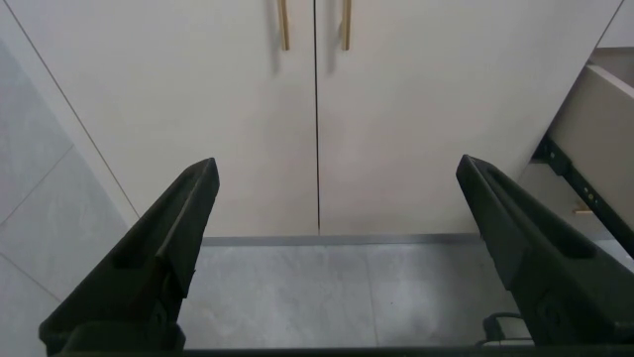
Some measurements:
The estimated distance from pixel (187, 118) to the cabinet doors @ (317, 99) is 23.0 cm.
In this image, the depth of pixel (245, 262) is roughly 90.1 cm.
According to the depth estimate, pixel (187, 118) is 55.9 cm from the camera.
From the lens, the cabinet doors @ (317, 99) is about 53.8 cm away.
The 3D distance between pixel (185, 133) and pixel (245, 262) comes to 45.1 cm.
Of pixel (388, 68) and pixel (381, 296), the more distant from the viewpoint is pixel (381, 296).
